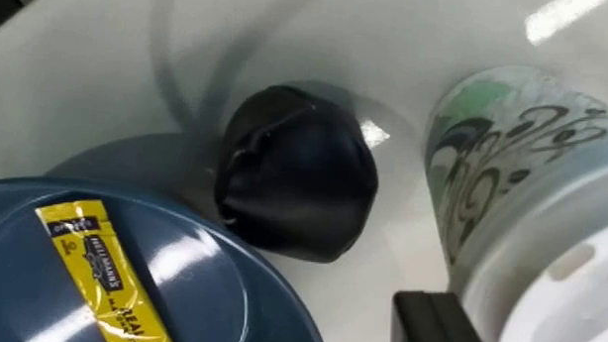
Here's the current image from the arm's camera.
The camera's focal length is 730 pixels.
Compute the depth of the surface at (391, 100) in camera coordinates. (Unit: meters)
0.267 m
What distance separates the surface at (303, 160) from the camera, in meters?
0.227 m
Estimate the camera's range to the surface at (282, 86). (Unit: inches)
9.7 in
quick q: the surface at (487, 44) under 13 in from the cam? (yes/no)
yes
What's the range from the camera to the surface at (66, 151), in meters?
0.267 m
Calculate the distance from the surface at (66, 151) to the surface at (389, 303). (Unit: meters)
0.144 m
